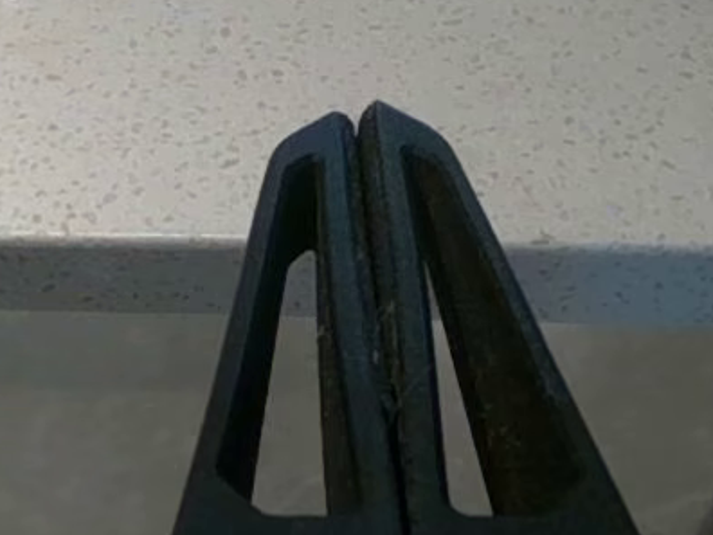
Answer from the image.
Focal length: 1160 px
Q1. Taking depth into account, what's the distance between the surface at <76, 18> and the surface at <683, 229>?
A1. 21.6 cm

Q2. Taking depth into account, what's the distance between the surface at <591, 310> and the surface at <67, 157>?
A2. 16.5 cm

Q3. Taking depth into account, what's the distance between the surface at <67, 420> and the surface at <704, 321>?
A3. 98.7 cm

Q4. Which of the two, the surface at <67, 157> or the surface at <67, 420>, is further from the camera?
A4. the surface at <67, 420>

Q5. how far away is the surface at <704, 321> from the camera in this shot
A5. 34.6 cm

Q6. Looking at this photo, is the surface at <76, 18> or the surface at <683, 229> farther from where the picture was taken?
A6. the surface at <76, 18>

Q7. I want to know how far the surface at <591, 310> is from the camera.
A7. 34.3 cm

